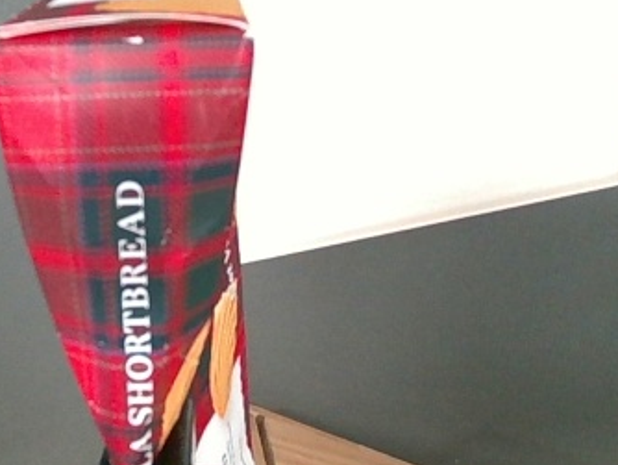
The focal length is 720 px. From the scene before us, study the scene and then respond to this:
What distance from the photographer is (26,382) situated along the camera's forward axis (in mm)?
518

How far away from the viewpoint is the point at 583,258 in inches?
22.42

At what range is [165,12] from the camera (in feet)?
0.34

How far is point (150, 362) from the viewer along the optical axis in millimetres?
119

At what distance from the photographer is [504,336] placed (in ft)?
1.88

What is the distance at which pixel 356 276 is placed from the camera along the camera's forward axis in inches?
21.37

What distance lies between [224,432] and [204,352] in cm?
2.4

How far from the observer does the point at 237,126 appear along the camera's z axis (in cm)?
11.1

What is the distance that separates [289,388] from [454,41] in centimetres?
27.9

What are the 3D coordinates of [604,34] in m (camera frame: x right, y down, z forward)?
(0.205, -0.140, 0.533)

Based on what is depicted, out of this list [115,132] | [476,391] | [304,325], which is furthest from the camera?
[476,391]

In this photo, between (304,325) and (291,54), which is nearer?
(291,54)

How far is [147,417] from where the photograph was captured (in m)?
0.12

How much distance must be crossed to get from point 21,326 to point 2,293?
2.9cm

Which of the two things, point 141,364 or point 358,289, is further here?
point 358,289

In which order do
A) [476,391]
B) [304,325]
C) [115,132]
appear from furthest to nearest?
[476,391]
[304,325]
[115,132]

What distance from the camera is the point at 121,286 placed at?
11.3cm

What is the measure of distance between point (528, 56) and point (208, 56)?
1.527 feet

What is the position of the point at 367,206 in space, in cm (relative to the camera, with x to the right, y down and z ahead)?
(4.0, -1.9, 53.0)

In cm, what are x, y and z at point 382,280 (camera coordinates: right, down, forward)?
(5.2, 3.5, 54.7)

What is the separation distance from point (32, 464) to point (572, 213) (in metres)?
0.45

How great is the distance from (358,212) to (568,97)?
170mm

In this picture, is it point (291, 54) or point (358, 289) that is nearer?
point (291, 54)
